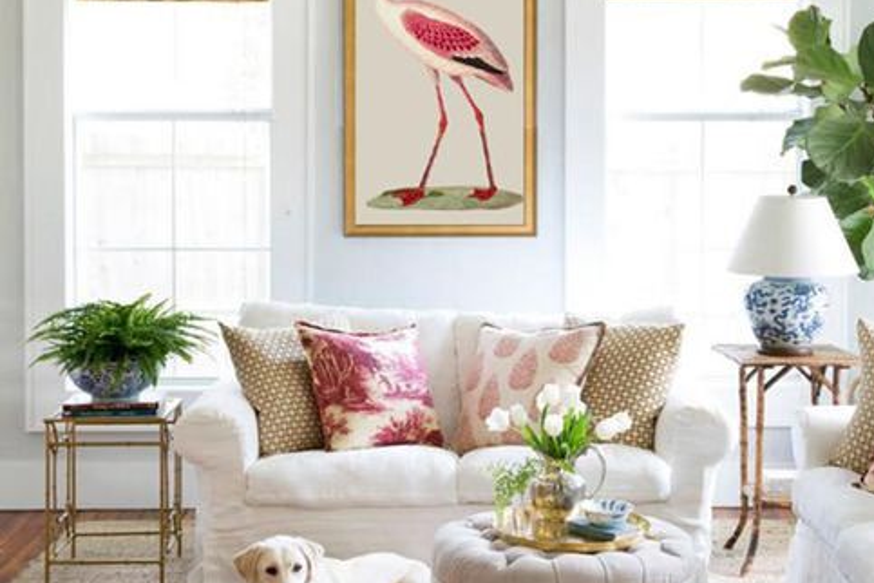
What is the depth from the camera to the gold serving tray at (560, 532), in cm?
355.1
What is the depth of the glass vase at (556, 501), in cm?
361.9
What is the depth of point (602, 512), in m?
3.62
